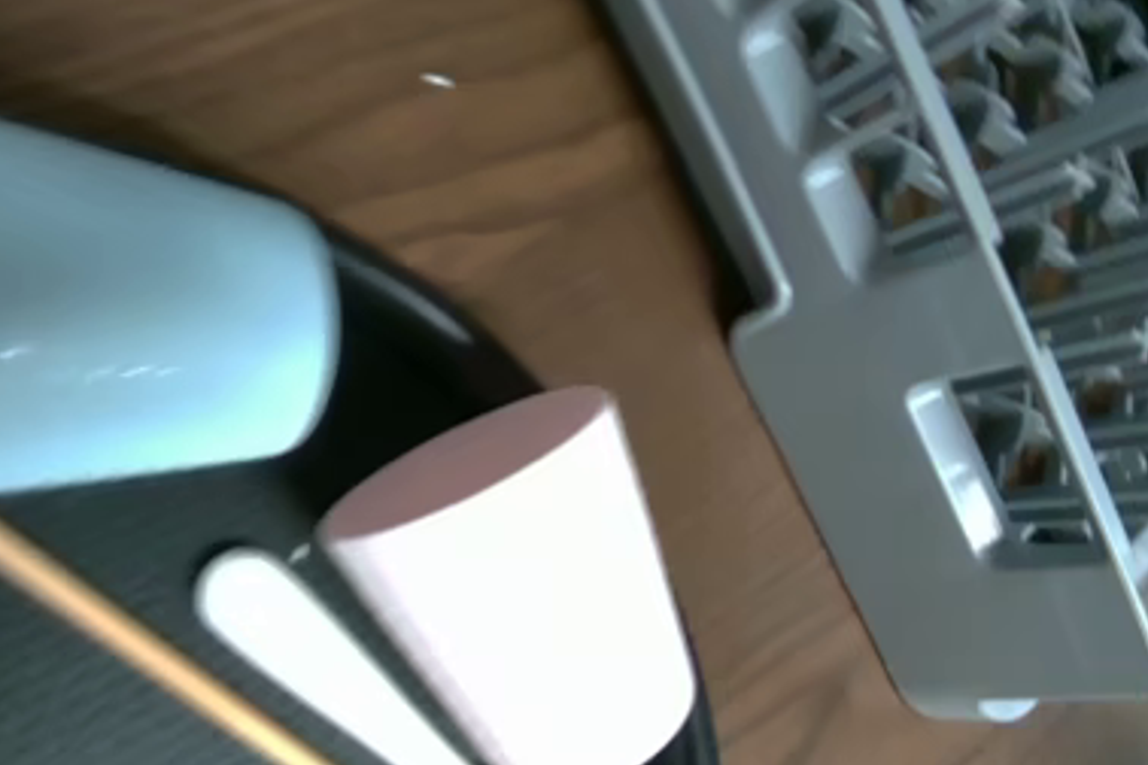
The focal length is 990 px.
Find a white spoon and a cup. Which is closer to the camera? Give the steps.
White spoon: at (259, 608), depth ≈ 24.9 cm
Cup: at (487, 541), depth ≈ 21.6 cm
Depths: 21.6 < 24.9
Closer: cup
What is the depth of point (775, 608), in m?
0.337
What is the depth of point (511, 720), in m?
0.239
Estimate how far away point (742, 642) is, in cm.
32.9
